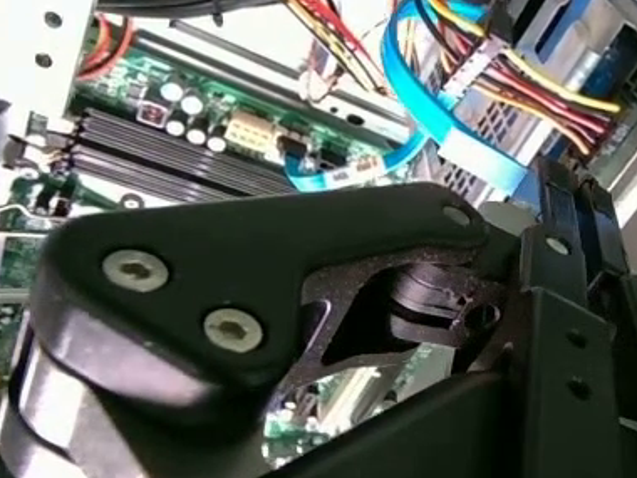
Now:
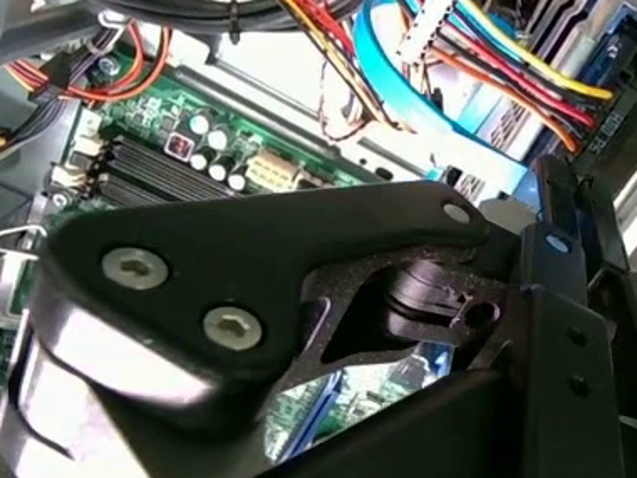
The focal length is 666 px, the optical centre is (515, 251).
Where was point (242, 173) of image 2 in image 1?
[220, 135]
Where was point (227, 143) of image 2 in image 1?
[202, 107]
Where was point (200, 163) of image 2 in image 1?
[177, 129]
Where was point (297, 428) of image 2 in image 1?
hidden
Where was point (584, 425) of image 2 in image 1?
on the gripper
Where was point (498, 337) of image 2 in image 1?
on the gripper
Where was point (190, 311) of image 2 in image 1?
on the gripper
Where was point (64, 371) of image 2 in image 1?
on the gripper
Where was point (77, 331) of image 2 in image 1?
on the gripper
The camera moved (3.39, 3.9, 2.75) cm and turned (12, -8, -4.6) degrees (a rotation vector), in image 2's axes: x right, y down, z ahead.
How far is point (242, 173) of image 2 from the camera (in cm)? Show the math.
Match in image 1: (220, 135)
Lens distortion: small
Without the rotation = (220, 135) rotated by (-12, 8, 4.6) degrees = (333, 260)
Shift in x = 333 − 242 = 91 px
Pixels from centre = 333 − 515 = -182 px
Depth = (focal length × move right − pixels from centre × move ahead) / shift = (666 × 3.39 − (-182) × 2.75) / 91 = (2257.74 − (-500.5)) / 91 = 2758.24 / 91 = 30.3 cm
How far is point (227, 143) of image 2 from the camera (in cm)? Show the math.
Match in image 1: (202, 107)
Lens distortion: small
Without the rotation = (202, 107) rotated by (-12, 8, 4.6) degrees = (322, 233)
Shift in x = 322 − 227 = 95 px
Pixels from centre = 322 − 515 = -193 px
Depth = (focal length × move right − pixels from centre × move ahead) / shift = (666 × 3.39 − (-193) × 2.75) / 95 = (2257.74 − (-530.75)) / 95 = 2788.49 / 95 = 29.4 cm
